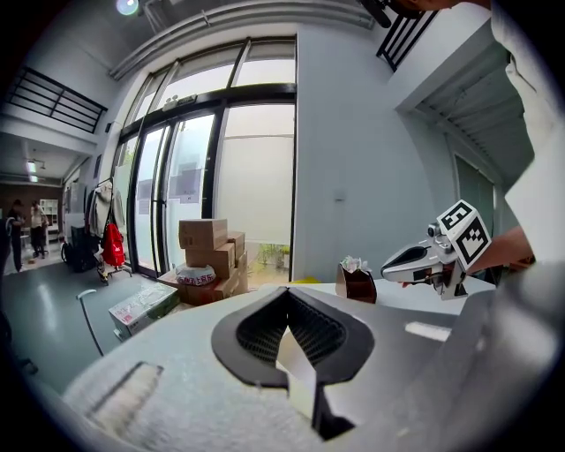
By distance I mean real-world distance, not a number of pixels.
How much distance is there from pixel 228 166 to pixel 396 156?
5.968ft

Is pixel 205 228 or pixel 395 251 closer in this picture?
pixel 205 228

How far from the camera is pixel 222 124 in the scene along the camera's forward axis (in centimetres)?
132.9

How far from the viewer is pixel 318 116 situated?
103.8 centimetres

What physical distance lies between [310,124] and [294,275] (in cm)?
136.8

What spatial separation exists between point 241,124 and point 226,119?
8.88 inches

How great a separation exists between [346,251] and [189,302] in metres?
1.20

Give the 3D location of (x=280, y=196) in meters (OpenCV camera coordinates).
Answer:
(-0.030, -0.283, 1.382)

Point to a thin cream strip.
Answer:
(299, 366)

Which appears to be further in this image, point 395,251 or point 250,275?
point 250,275

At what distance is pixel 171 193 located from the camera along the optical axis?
4.625 feet

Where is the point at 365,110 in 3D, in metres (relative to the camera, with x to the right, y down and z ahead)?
(0.853, -1.175, 1.011)

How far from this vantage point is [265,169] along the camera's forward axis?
1378 millimetres

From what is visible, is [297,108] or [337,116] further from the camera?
[297,108]

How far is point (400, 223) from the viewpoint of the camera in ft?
3.50

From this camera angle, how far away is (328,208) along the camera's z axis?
42.69 inches

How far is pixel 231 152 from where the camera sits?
4.550ft

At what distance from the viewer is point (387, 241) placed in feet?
3.54
